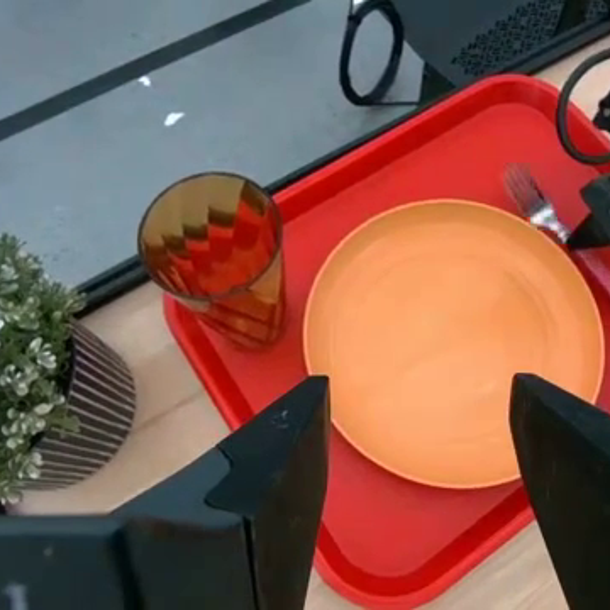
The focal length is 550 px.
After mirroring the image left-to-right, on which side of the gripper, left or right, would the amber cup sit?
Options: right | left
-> right
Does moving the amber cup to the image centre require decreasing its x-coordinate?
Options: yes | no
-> no
